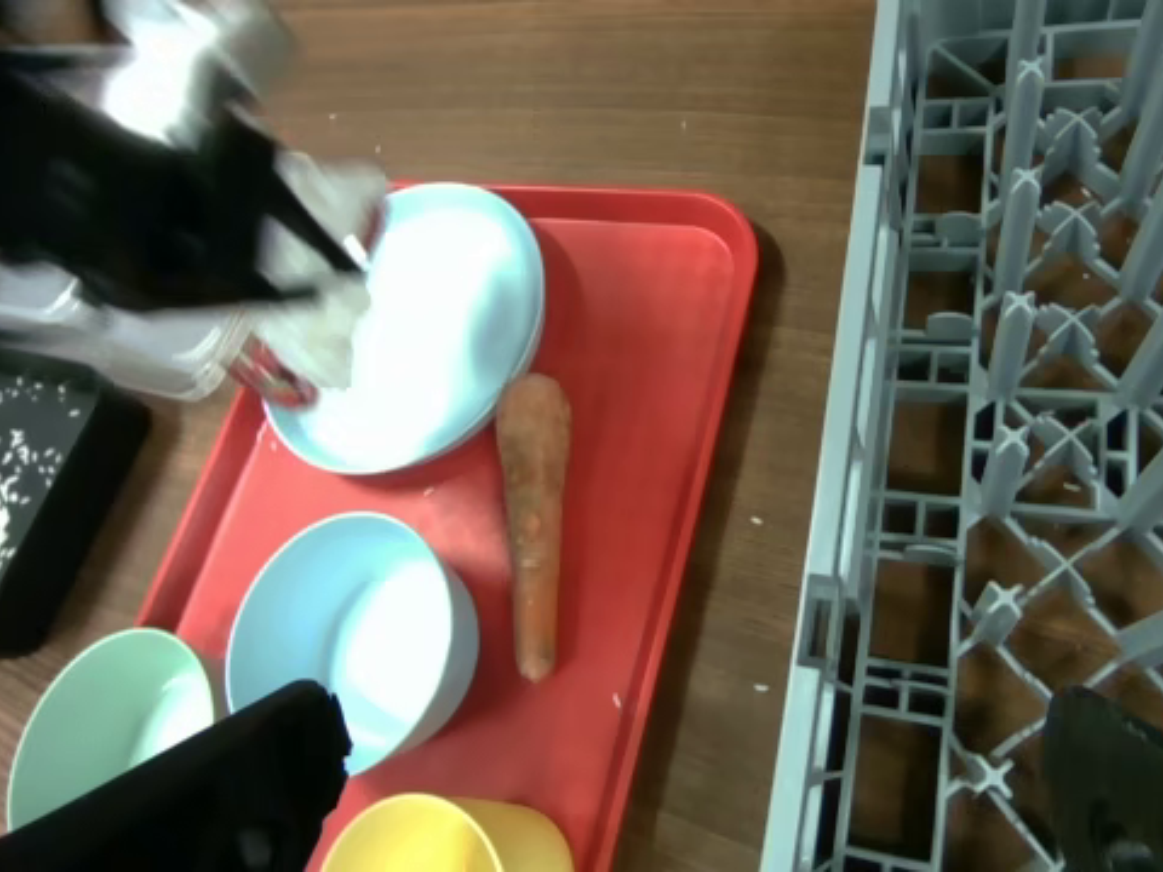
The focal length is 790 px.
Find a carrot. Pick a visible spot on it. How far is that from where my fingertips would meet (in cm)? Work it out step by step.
Where the fingertips would meet: pixel (685, 722), depth: about 9.5 cm
Carrot: pixel (531, 410), depth: about 37.8 cm
Forward = object depth - fingertip depth = 37.8 - 9.5 = 28.3 cm
Right of the fingertips: about -7.4 cm
Down from the fingertips: about -4.6 cm
Total distance = sqrt(forward^2 + right^2 + down^2) = sqrt(28.3^2 + (-7.4)^2 + (-4.6)^2) = 29.6 cm
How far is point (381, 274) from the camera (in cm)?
48.1
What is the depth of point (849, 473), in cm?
26.9
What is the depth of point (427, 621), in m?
0.39
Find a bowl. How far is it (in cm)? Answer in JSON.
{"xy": [359, 621], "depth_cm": 39.9}
